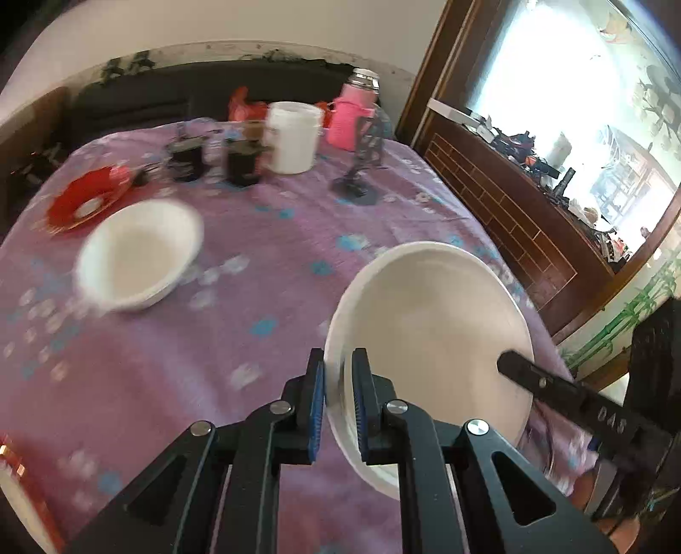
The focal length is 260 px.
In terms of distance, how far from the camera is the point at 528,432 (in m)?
0.207

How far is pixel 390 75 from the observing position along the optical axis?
4.300 feet

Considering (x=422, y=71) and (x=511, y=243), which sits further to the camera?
(x=422, y=71)

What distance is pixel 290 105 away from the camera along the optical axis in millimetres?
338

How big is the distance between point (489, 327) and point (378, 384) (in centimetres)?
11.6

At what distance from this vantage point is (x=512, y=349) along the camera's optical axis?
0.154 meters

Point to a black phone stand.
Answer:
(362, 170)

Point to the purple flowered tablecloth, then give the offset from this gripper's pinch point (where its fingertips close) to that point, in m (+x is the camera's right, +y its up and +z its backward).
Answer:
(264, 298), offset (-0.071, 0.024, -0.109)

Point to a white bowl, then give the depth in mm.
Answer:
[434, 337], 159 mm

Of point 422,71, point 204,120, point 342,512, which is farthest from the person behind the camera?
point 422,71

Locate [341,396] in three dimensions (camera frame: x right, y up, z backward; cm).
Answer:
(0.1, -4.8, -10.9)

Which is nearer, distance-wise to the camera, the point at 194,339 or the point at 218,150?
the point at 194,339

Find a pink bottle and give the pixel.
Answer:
(351,115)

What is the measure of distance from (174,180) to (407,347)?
38.6cm

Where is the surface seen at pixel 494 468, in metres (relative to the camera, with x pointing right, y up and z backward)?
(0.040, -0.046, -0.046)

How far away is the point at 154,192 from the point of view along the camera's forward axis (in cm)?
28.9

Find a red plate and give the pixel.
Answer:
(85, 200)

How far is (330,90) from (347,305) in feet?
4.875

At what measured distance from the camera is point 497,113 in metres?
0.987

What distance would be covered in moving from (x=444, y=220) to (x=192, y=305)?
1.287 ft

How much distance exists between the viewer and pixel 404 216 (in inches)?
15.42

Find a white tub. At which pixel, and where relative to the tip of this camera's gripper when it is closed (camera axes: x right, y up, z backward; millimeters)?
[294,142], offset (-69, 253, -219)

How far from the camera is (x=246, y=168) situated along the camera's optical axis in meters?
0.323
